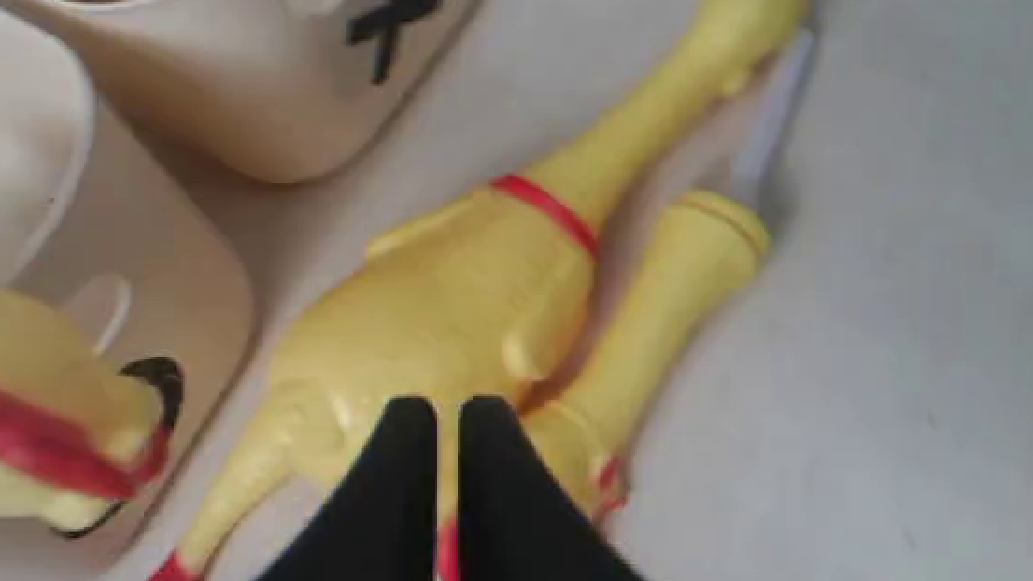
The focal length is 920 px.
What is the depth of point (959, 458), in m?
0.297
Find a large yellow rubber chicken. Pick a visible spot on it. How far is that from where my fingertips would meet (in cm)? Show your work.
Where the fingertips would meet: pixel (452, 461), depth: about 12.0 cm
Large yellow rubber chicken: pixel (466, 305), depth: about 29.0 cm
Ahead = object depth - fingertip depth = 29.0 - 12.0 = 17.0 cm
Right of the fingertips: about 0.7 cm
Down from the fingertips: about -0.4 cm
Distance = sqrt(ahead^2 + right^2 + down^2) = sqrt(17.0^2 + 0.7^2 + (-0.4)^2) = 17.0 cm
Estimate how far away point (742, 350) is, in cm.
32.9
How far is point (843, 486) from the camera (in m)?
0.301
